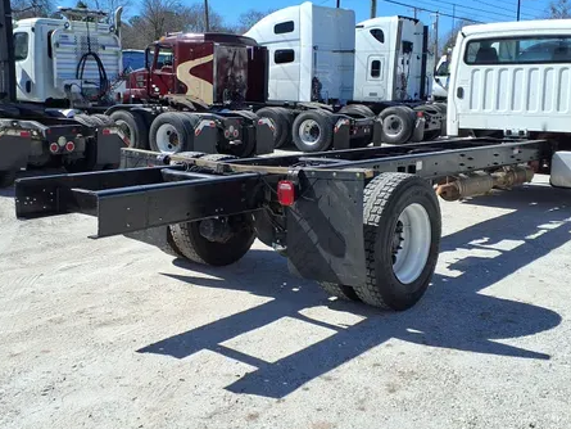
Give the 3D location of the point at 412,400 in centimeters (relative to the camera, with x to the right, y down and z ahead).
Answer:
(64, 94, 352)

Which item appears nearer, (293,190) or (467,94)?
(293,190)

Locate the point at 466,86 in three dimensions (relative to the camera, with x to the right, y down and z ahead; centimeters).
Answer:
(254, -179, 965)

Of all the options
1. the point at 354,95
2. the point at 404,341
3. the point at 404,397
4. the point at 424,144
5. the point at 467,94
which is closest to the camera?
the point at 404,397

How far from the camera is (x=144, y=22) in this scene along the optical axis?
64.1m

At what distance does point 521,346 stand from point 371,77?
15958mm

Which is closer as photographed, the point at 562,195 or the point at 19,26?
the point at 562,195

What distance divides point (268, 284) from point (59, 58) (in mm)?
11993

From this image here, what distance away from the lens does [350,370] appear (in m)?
3.86

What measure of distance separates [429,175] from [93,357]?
3.58 m

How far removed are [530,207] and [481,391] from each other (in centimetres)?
620

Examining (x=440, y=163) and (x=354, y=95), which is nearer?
(x=440, y=163)

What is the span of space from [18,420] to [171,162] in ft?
8.07

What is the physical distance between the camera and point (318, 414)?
3.35 metres

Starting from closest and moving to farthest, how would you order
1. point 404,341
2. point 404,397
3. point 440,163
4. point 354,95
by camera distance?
point 404,397, point 404,341, point 440,163, point 354,95

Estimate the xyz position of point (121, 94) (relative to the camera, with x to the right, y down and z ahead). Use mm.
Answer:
(-3884, -2840, 16213)

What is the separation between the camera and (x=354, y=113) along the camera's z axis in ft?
57.4

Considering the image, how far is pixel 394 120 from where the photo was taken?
17.8 metres

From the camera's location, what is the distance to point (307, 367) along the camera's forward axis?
3.87 metres

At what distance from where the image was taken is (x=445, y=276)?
5.76 meters

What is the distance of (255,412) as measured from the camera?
3351 mm

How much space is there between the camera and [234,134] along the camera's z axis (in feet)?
44.1

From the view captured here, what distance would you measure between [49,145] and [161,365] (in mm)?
6408
